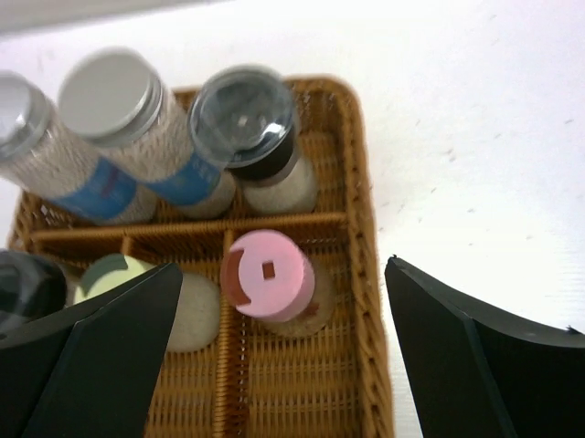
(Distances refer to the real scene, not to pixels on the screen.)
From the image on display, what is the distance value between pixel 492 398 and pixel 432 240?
9.50 inches

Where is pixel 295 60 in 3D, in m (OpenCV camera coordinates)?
(0.002, -0.174, 0.385)

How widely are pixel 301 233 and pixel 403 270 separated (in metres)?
0.153

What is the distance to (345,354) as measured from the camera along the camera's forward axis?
0.883 feet

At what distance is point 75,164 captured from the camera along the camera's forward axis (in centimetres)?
24.3

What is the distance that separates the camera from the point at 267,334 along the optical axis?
286 millimetres

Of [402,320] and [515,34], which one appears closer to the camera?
[402,320]

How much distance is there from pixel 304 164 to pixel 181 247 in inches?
5.06

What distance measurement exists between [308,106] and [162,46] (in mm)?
234

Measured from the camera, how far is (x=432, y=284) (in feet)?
0.361

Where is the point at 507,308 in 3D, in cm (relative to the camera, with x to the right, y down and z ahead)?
(16.3, 6.6, 27.1)

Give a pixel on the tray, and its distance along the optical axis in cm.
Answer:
[366,228], 24.4 cm

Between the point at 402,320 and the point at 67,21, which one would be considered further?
the point at 67,21

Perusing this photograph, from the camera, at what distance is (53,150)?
225 mm

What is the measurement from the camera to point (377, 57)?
0.369 metres

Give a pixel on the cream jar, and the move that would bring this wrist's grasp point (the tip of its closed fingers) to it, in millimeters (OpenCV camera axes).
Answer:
(110,275), offset (-101, 11, 57)

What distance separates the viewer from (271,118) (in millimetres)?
195

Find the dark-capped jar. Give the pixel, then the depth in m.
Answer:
[246, 114], 0.198 m

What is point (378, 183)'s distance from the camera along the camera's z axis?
1.058ft

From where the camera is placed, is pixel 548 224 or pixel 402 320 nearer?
pixel 402 320
